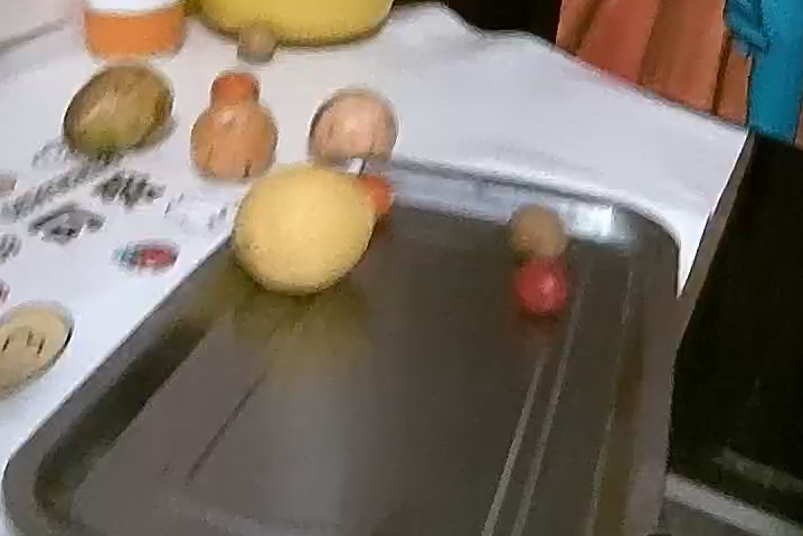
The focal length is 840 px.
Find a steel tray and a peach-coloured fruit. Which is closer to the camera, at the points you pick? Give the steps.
Steel tray: at (385, 454), depth ≈ 29.4 cm
Peach-coloured fruit: at (353, 127), depth ≈ 46.4 cm
Comparison: 29.4 < 46.4
Closer: steel tray
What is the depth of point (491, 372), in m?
0.333
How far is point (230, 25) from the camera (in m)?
0.644
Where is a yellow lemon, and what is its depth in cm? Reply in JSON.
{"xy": [303, 231], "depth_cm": 34.7}
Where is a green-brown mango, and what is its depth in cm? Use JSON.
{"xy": [119, 110], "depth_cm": 45.0}
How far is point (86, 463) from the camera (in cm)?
27.9
